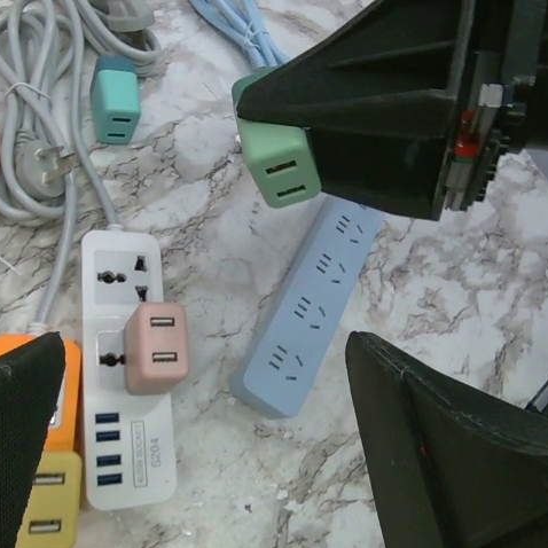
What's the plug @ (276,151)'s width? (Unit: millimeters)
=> 26 mm
